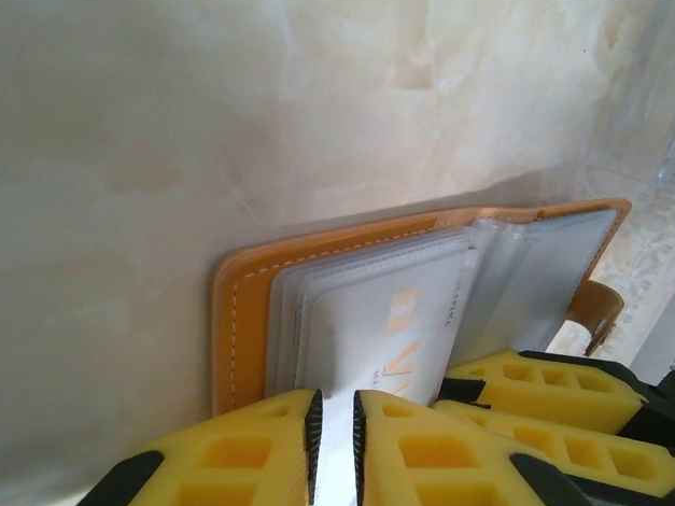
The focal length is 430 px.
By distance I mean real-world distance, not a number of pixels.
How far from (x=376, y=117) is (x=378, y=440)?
0.058 meters

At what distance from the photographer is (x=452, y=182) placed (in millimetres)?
110

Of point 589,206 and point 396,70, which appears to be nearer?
point 396,70

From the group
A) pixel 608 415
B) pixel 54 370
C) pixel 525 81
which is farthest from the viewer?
pixel 608 415

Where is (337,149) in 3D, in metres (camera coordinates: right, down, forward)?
(0.000, -0.020, 0.080)

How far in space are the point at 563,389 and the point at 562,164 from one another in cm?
7.6

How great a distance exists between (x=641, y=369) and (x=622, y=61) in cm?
65.9

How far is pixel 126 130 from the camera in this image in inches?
2.18

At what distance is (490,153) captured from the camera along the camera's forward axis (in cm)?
11.5

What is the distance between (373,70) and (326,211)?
28mm

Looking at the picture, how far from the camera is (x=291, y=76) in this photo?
6.7 centimetres

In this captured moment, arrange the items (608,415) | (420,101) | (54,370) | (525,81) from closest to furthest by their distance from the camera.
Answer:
(54,370)
(420,101)
(525,81)
(608,415)

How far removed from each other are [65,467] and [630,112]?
8.31 inches

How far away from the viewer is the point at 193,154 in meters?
0.063

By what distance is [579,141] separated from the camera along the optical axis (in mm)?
150

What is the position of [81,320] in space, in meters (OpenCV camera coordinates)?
(-0.039, 0.010, 0.063)

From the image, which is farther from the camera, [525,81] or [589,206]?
[589,206]

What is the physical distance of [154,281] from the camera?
68 millimetres

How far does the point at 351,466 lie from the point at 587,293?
0.393ft

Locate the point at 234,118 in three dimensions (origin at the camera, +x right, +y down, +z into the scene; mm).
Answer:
(-16, -20, 64)

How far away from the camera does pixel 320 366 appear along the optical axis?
9.0 cm

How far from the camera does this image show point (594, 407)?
132 mm

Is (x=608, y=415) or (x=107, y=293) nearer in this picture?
(x=107, y=293)
